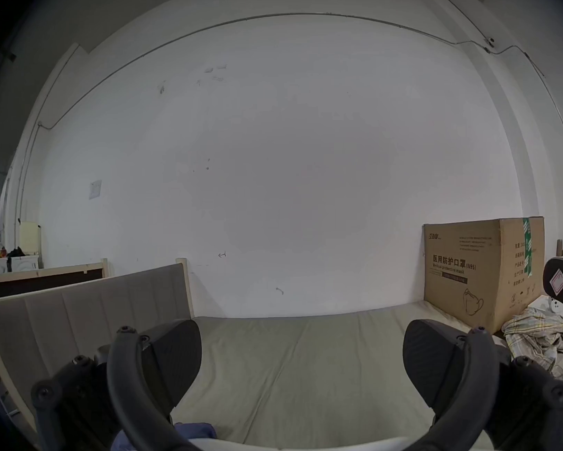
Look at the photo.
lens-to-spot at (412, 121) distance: 105 centimeters
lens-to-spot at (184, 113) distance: 123 centimeters
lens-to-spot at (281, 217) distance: 112 centimeters
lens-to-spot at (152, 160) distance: 123 centimeters
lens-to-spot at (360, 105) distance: 110 centimeters
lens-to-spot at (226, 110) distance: 120 centimeters
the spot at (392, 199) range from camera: 106 centimeters
